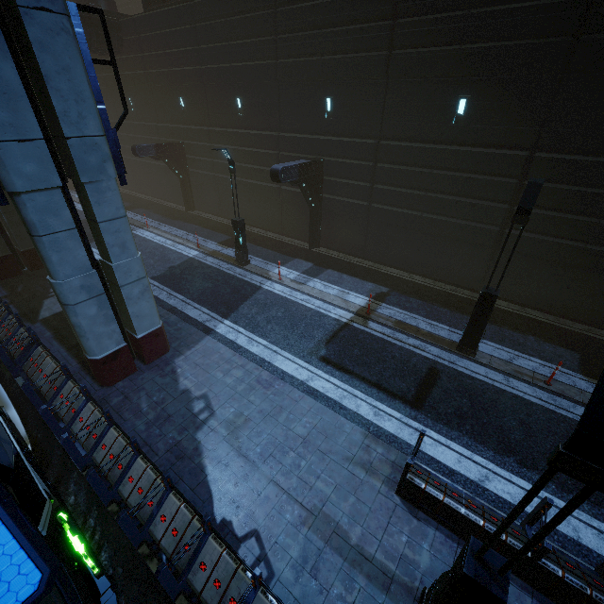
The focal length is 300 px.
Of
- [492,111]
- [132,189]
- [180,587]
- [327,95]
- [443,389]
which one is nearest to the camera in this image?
[180,587]

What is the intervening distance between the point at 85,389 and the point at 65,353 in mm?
3844

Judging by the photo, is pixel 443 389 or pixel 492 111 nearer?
pixel 443 389

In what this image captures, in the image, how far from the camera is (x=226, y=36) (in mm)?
16094

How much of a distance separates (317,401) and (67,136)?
8.69m

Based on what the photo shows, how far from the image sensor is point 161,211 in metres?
24.0

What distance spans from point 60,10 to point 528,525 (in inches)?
523

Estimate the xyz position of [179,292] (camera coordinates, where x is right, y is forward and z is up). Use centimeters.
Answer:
(-559, 1381, 45)

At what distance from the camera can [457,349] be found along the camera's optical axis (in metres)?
10.6

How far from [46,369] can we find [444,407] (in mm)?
11697

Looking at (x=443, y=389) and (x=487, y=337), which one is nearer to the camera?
(x=443, y=389)

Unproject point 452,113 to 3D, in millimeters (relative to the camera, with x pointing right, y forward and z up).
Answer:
(5927, 11891, 7413)

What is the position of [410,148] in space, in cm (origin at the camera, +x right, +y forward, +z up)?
(470, 1313, 667)

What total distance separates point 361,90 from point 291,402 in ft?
44.5

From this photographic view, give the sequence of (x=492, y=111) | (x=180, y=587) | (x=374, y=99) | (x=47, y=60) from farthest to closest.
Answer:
(x=374, y=99) > (x=492, y=111) > (x=47, y=60) > (x=180, y=587)

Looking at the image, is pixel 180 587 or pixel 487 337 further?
pixel 487 337

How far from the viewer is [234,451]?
7.50m

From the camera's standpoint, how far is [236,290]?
46.0ft

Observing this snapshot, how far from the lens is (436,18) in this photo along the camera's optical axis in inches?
426

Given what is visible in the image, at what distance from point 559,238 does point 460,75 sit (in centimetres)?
720

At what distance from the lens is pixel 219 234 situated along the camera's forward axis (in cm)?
1998

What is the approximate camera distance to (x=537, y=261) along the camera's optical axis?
12305 mm

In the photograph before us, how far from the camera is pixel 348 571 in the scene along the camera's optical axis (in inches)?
221
